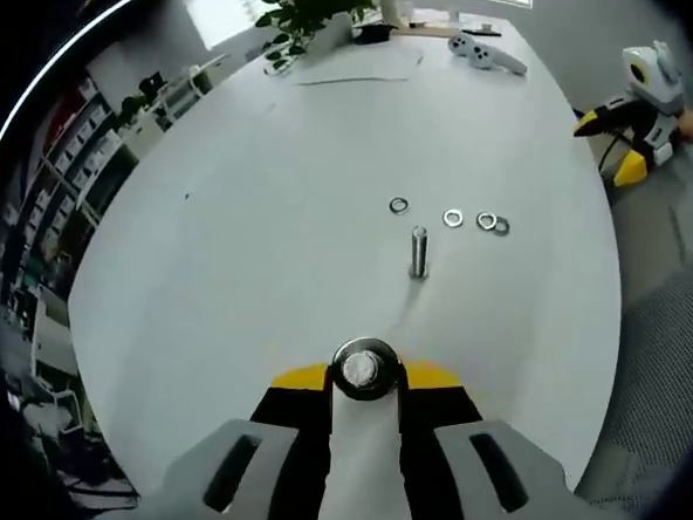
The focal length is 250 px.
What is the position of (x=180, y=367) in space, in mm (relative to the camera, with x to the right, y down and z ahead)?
(-182, 116, 207)

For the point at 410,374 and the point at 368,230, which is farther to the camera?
the point at 368,230

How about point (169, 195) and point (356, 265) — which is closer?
point (356, 265)

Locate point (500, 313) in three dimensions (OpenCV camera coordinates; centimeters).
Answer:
(11.8, 4.2, 16.1)

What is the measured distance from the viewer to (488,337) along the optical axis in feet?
0.51

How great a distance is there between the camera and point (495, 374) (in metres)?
0.14

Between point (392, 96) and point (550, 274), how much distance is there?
342 mm

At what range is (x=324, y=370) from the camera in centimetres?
10.4

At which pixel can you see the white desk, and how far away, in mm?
(265, 205), 276 mm

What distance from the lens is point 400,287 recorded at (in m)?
0.19

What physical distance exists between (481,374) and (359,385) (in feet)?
0.31

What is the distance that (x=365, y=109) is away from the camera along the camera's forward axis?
0.33 meters

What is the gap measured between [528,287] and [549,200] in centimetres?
10.8

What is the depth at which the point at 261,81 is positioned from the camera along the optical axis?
0.56 meters

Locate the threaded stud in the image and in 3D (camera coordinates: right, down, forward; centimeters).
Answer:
(418, 253), at (4.7, -0.4, 15.7)

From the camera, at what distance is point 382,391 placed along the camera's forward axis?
12.2 cm

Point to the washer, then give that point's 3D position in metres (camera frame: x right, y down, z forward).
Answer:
(363, 369), at (0.009, 0.059, 0.125)

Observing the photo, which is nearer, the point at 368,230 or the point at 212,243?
the point at 368,230

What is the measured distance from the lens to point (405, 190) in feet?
0.77

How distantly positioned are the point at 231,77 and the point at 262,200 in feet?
3.04
